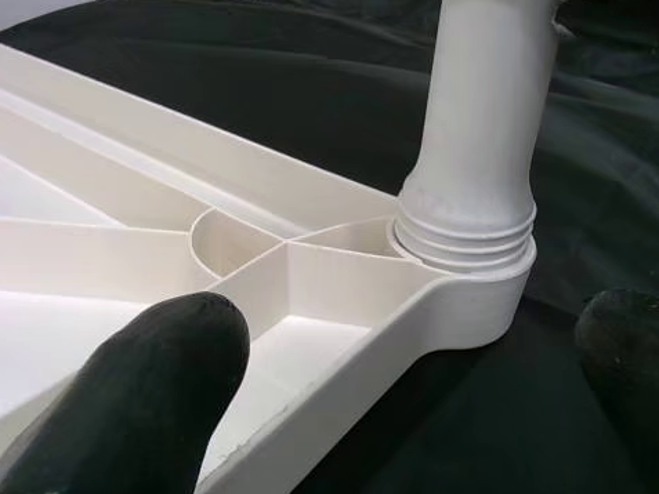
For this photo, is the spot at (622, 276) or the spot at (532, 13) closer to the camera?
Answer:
The spot at (532, 13)
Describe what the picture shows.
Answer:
A white piece with raised ribs lies on dark, wrinkled material, with a white tube standing in its rounded corner and two dark gripper fingers in the foreground.
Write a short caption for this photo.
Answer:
A white ribbed frame with a round post standing at its corner.
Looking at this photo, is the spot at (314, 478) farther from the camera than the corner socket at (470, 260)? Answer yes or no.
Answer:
No
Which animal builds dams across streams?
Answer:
The beaver
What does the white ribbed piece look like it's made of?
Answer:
It looks like molded plastic.
